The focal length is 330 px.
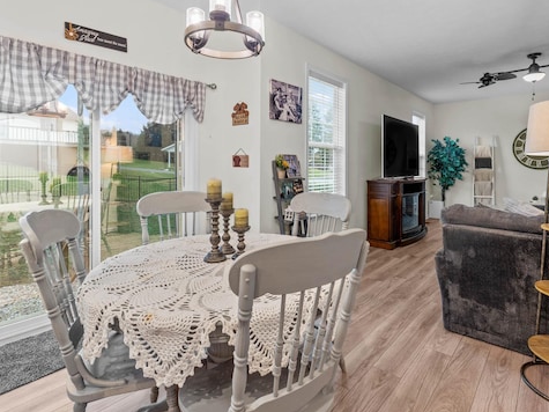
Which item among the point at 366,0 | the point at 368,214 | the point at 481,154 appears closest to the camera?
the point at 366,0

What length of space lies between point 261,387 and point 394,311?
1.96 meters

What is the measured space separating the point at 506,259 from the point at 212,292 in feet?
6.32

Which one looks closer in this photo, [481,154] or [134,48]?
[134,48]

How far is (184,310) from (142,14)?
286 centimetres

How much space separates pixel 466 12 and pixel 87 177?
3780mm

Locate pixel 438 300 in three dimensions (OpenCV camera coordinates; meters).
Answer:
(1.49, 0.85, 2.94)

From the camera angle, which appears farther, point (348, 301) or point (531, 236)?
point (531, 236)

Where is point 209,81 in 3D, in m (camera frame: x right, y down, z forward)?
(-0.64, -1.26, 3.39)

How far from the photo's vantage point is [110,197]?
115 inches

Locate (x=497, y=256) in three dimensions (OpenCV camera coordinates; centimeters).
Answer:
(146, 33, 209)

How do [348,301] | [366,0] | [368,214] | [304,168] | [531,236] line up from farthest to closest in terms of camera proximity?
[368,214], [304,168], [366,0], [531,236], [348,301]

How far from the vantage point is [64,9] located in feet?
8.21

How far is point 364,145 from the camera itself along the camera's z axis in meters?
4.90

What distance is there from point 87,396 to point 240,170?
2.53 meters

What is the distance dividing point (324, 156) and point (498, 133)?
4762mm

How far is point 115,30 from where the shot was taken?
2760 millimetres

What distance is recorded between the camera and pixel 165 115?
3038 millimetres

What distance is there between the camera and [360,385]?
1823 mm

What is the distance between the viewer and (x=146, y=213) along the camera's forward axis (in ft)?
6.78

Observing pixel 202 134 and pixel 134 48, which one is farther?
pixel 202 134

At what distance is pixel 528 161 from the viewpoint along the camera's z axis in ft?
20.8

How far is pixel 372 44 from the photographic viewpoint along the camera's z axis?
13.0 feet
